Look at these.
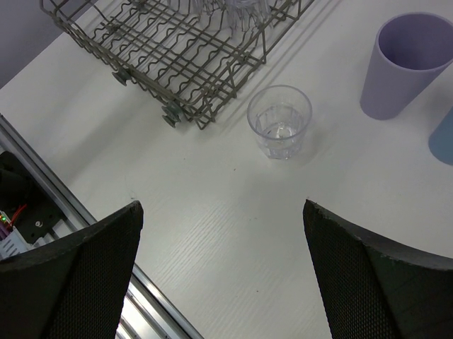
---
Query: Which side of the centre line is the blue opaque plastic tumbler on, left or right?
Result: Right
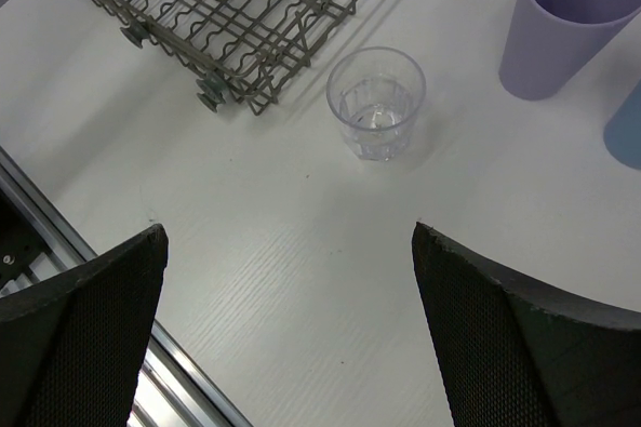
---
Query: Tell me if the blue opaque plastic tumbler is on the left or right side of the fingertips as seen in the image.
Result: Right
